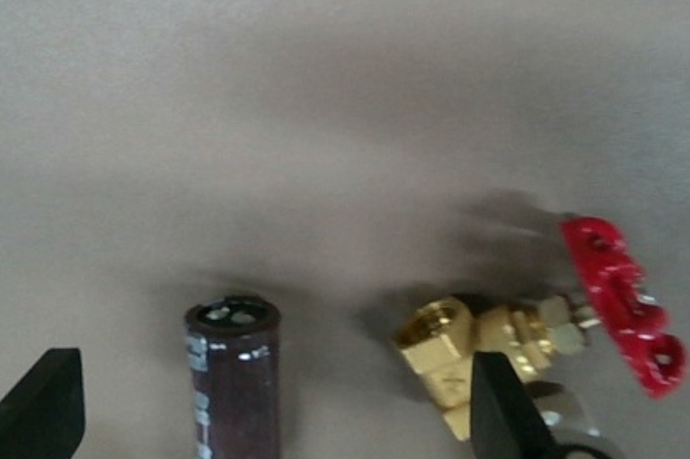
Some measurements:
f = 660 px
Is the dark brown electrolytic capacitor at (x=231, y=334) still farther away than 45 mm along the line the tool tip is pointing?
no

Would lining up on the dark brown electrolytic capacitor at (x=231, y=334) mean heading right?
no

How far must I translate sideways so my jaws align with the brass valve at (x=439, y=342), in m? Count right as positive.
0.05

